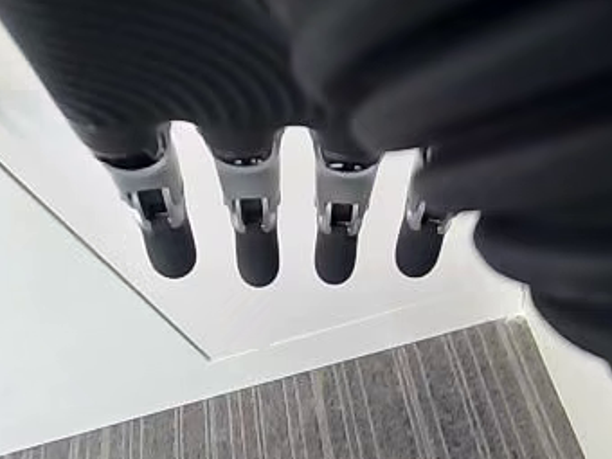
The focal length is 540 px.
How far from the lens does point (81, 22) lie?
0.074 meters

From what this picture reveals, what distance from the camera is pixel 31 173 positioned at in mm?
379

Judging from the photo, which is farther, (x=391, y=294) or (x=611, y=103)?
(x=391, y=294)

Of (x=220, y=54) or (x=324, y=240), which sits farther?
(x=324, y=240)

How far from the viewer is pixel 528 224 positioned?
0.074 metres

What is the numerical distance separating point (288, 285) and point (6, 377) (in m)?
0.327

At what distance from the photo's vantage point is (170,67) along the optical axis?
0.080 metres

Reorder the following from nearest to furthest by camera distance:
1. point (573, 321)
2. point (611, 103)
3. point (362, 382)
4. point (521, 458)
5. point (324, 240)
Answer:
point (611, 103) → point (573, 321) → point (324, 240) → point (521, 458) → point (362, 382)

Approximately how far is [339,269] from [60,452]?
2.275 ft

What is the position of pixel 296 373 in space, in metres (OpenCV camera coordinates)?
(-0.011, 0.181, 0.671)

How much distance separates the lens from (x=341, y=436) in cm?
60.9

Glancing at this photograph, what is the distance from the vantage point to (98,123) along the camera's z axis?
9.6 centimetres

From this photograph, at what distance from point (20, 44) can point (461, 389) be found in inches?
23.27

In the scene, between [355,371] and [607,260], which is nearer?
[607,260]

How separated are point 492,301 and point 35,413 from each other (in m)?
0.571

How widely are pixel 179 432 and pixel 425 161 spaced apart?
67.7cm

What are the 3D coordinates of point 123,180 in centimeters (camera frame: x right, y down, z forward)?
(-3.9, -1.0, 12.4)

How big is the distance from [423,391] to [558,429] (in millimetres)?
147

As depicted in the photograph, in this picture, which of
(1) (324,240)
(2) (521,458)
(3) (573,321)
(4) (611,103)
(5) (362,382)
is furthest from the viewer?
(5) (362,382)

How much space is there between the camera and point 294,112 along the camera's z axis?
9.0 centimetres

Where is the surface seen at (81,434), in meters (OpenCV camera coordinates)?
(-0.296, 0.274, 0.728)

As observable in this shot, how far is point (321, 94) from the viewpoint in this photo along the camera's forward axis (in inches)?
3.01

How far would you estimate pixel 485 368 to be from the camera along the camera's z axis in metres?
0.597
